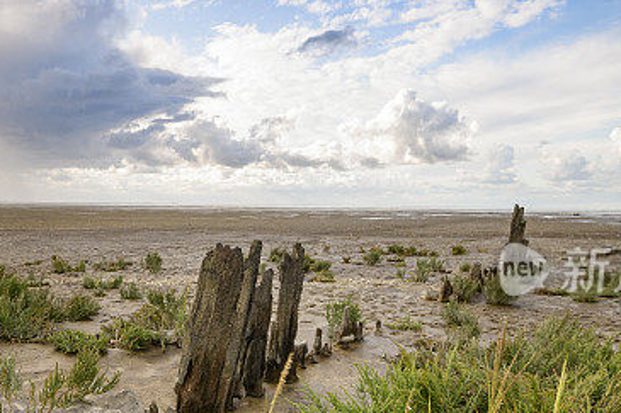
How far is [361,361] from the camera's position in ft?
20.8

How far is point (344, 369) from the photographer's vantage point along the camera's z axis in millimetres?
6077

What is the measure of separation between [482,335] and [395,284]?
4.72m

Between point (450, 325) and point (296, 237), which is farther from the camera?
point (296, 237)

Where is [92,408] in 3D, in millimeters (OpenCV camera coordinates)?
(-1544, 1446, 3457)

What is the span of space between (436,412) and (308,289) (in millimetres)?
7790

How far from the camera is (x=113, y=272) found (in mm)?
12823

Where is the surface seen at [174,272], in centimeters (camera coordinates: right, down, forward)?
(-357, 176, 1341)

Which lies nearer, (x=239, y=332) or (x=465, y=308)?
(x=239, y=332)

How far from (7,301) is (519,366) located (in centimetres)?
578

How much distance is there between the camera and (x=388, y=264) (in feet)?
55.0

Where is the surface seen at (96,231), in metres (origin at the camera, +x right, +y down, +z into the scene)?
(-12.13, 1.49, 28.53)

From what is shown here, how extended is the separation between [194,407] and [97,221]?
40.4m

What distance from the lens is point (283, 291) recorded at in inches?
217

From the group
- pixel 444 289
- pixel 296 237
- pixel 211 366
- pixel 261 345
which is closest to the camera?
pixel 211 366

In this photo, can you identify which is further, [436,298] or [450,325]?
[436,298]

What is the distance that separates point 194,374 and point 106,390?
0.77 m

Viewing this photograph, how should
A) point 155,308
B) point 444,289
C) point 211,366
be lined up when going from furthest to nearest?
point 444,289
point 155,308
point 211,366

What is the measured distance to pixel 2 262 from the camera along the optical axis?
13540 mm

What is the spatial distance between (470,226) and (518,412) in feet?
135

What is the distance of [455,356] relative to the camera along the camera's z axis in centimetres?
445

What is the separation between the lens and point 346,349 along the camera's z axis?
6.88 m

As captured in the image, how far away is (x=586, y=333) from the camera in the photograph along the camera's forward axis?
655 cm
